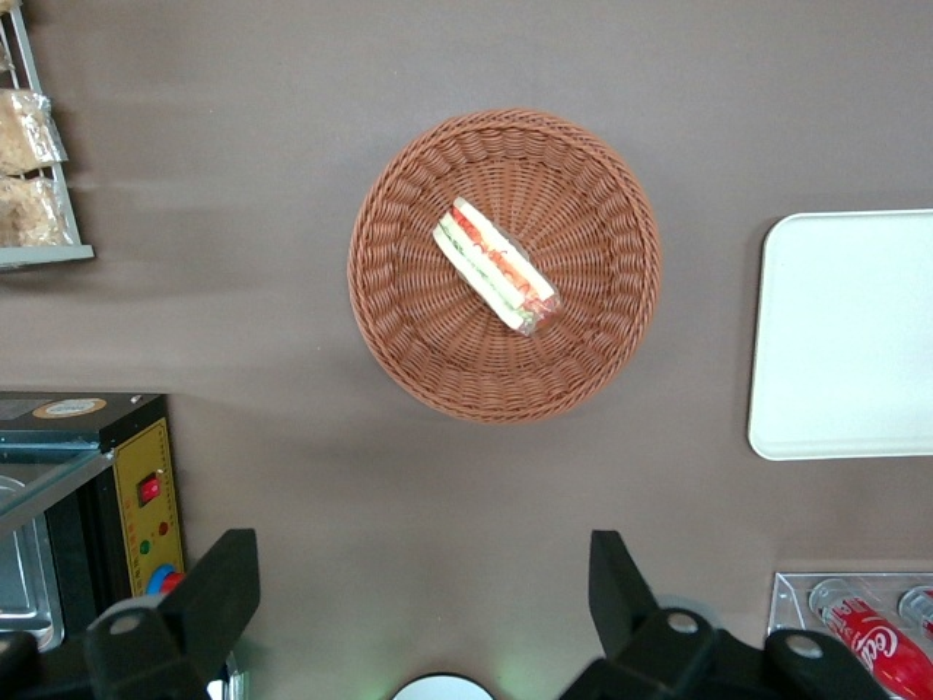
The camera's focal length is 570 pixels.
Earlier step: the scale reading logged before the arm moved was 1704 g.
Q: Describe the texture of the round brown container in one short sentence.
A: It has a woven texture.
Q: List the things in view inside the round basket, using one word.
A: Sandwich
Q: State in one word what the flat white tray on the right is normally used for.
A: Serving
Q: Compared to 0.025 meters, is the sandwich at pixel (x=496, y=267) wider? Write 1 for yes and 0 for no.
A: 1
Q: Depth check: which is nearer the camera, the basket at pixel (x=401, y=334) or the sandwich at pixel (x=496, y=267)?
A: The sandwich, it seems.
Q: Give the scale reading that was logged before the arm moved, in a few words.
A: 1704 g
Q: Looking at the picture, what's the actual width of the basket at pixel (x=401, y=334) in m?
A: About 0.293 meters across.
